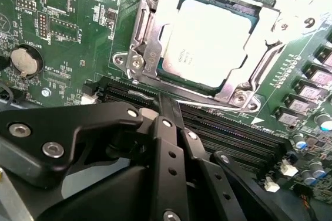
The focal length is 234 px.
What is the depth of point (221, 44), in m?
0.131
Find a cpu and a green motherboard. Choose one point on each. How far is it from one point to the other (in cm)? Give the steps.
Cpu: pixel (213, 45), depth: about 13.2 cm
Green motherboard: pixel (72, 36), depth: about 15.4 cm
Offset in the image plane: about 8.8 cm
Depth offset = 15.4 - 13.2 = 2.2 cm
Total distance = sqrt(offset in the image plane^2 + depth offset^2) = sqrt(8.8^2 + 2.2^2) = 9.1 cm
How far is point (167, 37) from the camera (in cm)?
13.5
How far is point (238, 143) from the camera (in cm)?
17.5
